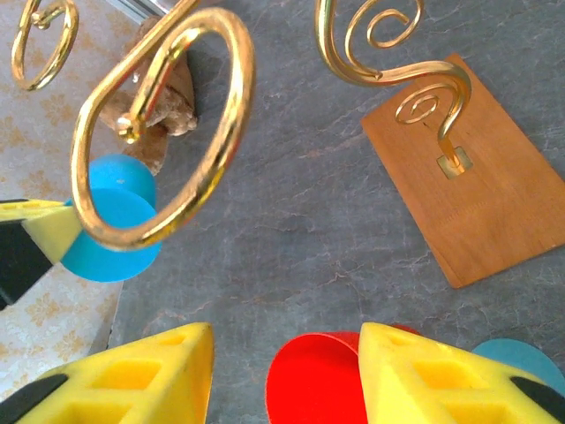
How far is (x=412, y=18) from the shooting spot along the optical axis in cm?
41.7

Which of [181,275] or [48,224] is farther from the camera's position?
[181,275]

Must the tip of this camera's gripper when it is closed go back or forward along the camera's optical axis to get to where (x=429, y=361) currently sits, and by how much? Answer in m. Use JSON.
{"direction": "back", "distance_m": 0.023}

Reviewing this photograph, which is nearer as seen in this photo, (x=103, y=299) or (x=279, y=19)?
(x=279, y=19)

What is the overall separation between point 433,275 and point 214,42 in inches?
21.94

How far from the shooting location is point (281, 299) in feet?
1.455

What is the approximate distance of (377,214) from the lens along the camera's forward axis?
39.2 cm

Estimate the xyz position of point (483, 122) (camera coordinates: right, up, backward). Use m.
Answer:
(0.189, 0.083, -0.327)

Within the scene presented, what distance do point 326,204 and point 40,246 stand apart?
30.0cm

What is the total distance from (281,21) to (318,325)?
462mm

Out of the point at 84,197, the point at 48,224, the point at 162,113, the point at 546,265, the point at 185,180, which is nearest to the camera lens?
the point at 84,197

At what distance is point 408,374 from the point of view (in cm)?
6.5

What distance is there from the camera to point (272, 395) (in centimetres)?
23.9

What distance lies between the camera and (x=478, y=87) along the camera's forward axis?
0.335 meters

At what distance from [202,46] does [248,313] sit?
1.665ft

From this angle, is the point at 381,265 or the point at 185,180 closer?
the point at 381,265

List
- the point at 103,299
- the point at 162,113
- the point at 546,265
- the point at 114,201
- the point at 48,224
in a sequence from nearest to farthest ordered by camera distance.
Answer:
the point at 48,224, the point at 114,201, the point at 546,265, the point at 162,113, the point at 103,299

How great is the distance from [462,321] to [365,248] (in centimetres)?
11.9

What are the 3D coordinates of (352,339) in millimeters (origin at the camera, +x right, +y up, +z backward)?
(44, -86, -226)

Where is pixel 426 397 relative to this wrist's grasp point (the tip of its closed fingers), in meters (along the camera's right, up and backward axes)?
(0.023, 0.003, 0.035)

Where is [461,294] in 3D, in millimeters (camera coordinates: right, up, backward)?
(167, -82, -327)

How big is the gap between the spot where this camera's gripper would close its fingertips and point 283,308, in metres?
0.358

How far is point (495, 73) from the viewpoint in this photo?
13.73 inches

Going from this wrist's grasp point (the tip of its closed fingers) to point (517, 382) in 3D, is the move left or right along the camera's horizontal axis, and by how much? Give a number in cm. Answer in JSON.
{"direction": "right", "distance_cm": 4.2}

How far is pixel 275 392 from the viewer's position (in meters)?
0.241

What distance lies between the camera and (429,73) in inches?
8.12
